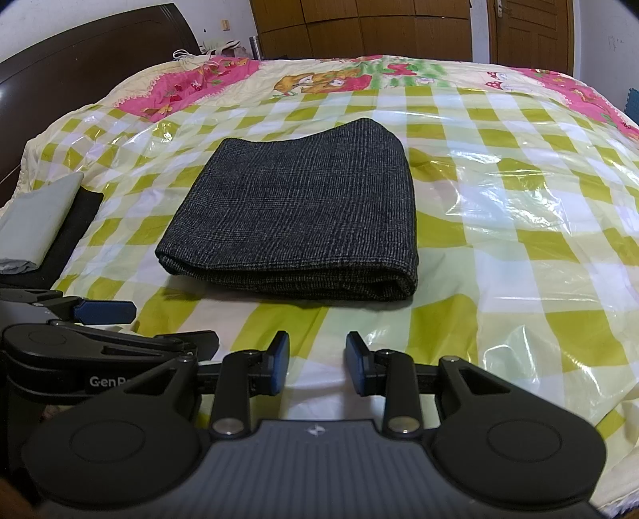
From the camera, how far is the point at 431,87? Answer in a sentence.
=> The range from the camera to the point at 431,87 is 0.522m.
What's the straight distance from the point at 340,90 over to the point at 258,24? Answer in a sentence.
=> The vector from the point at 340,90 to the point at 258,24 has a length of 2.041m.
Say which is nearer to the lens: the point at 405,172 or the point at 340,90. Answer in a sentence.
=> The nearer to the camera, of the point at 405,172 and the point at 340,90, is the point at 405,172.
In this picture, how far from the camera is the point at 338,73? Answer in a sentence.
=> The camera is separated from the point at 338,73 by 0.768m.
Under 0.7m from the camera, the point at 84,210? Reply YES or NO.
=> YES
